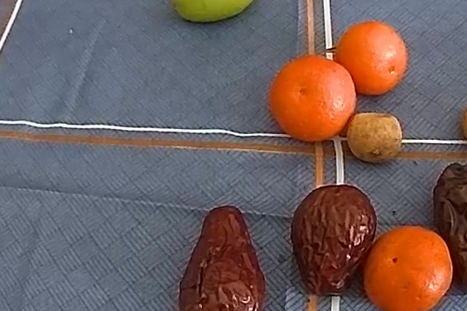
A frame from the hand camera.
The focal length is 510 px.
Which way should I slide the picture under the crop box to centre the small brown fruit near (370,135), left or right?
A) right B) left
B
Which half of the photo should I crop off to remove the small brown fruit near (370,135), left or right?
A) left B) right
B
